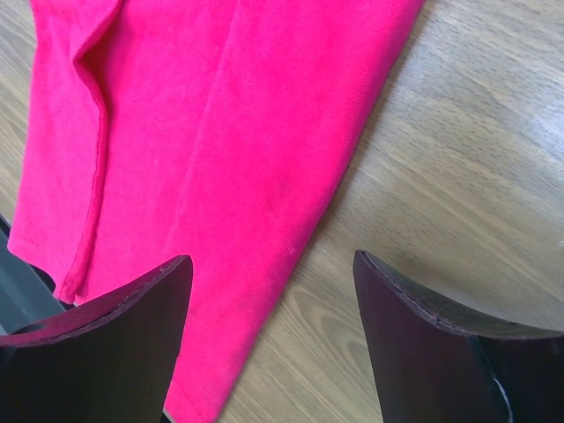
estimated depth of the spot at pixel (389, 313) - 10.2cm.
lens-to-spot at pixel (149, 13) distance - 20.7cm.
camera distance difference the spot at pixel (209, 189) vs the spot at pixel (118, 364) - 13.0cm.
farther one between the spot at pixel (144, 48) and the spot at pixel (110, 223) - The spot at pixel (110, 223).
estimated depth of the spot at pixel (440, 25) - 14.2cm.
